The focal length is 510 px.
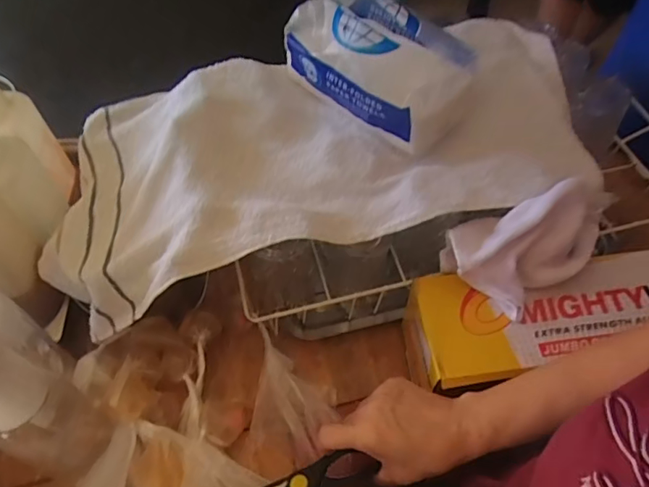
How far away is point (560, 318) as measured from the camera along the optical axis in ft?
1.611

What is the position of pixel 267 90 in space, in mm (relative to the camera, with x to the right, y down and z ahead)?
(-67, -180, 600)

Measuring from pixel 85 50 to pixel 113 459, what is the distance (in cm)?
125.3

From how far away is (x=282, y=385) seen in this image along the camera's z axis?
0.543m

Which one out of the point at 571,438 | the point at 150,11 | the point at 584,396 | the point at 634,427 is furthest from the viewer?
the point at 150,11

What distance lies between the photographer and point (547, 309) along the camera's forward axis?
1.640 feet

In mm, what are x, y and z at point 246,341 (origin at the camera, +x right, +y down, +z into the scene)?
(-90, 113, 587)

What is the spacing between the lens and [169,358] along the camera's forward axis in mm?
544

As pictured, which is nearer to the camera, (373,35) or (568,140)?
(373,35)

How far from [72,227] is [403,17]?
413 millimetres

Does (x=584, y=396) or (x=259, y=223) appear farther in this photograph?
(x=259, y=223)

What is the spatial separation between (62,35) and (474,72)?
1241 mm

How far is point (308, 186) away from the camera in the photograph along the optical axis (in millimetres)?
530

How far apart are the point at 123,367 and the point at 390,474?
0.283 meters

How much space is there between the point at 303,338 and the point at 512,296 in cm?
23.1

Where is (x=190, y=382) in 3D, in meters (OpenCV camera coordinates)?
(-0.143, 0.148, 0.543)

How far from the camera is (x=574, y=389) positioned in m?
0.403

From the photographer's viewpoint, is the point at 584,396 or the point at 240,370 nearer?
the point at 584,396

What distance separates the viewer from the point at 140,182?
1.771 feet

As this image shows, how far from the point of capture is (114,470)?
464 millimetres

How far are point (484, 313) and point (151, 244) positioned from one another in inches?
12.84

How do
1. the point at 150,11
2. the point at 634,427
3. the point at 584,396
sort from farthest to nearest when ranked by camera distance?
the point at 150,11
the point at 584,396
the point at 634,427

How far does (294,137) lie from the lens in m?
0.566
